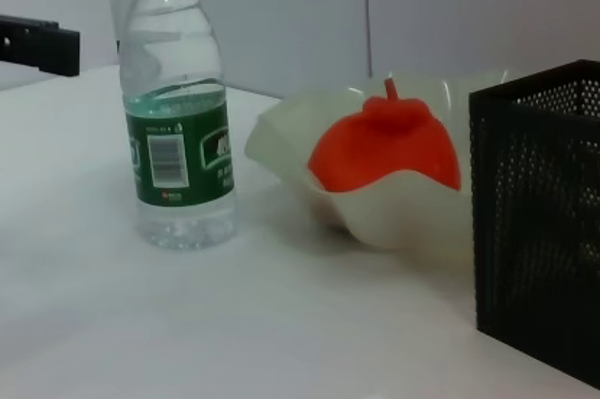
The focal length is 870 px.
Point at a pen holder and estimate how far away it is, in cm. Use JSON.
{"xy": [550, 130], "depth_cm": 32.9}
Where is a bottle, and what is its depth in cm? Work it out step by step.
Pixel: (174, 90)
Edge pixels: (124, 99), (225, 87)
Span in pixels = sqrt((225 - 124)^2 + (99 - 87)^2) = 102 px
Physical span ≈ 5.7 cm
Depth = focal length * physical span / span in pixels = 870 * 5.7 / 102 = 48.6 cm
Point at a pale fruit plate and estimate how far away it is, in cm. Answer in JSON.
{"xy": [405, 213], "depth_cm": 43.9}
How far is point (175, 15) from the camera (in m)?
0.477
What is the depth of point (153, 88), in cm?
48.0
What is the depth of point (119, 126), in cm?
77.8
